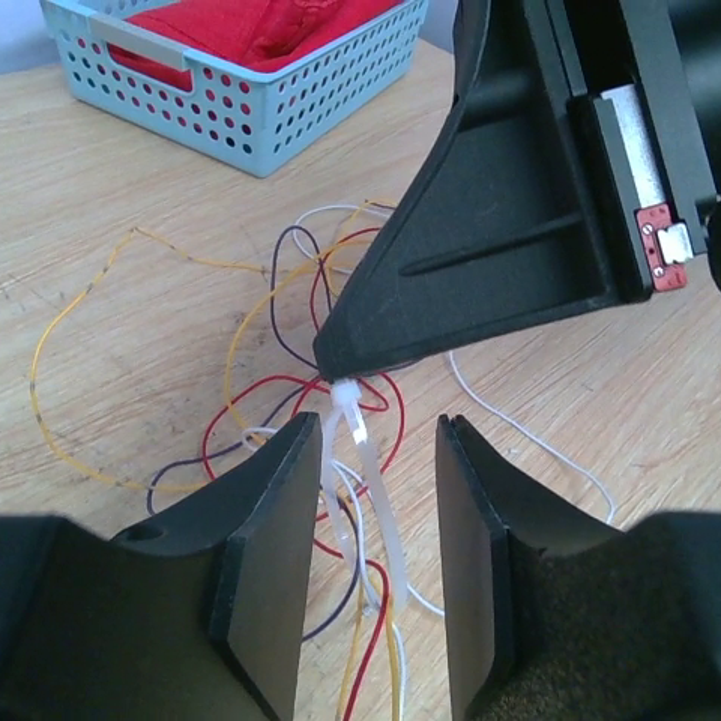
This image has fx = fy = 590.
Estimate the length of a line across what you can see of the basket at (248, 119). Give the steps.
Real size ~ 27.3 cm
Opposite edges: (71, 88), (385, 88)
Size in the image = 385 - 71 = 314 px
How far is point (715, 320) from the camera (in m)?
0.41
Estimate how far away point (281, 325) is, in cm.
35.0
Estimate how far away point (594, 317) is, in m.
0.40
